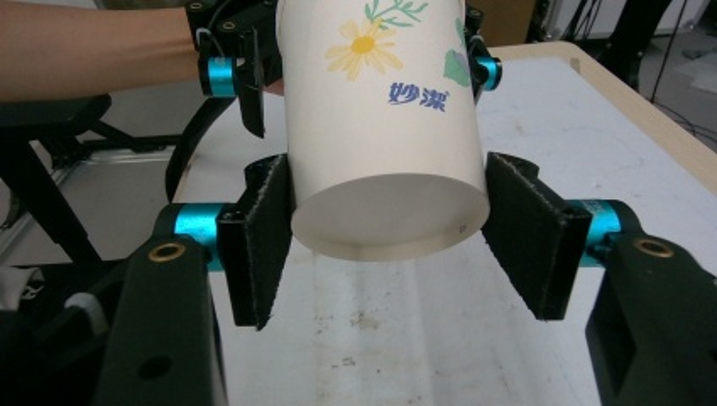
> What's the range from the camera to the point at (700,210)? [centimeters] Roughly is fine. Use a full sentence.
Relative to the camera, the point at (700,210) sits at a depth of 32 cm.
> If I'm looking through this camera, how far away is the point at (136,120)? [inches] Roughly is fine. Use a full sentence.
In this image, the depth of the point at (136,120) is roughly 71 in.
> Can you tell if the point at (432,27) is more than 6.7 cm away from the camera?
Yes.
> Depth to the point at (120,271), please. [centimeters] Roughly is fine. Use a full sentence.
Along the camera's viewing axis, the point at (120,271) is 7 cm out.
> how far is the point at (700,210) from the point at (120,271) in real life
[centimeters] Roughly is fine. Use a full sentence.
The distance separating the point at (120,271) and the point at (700,210) is roughly 43 cm.
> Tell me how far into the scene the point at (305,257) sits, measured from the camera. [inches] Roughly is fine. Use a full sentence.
The depth of the point at (305,257) is 12 in.
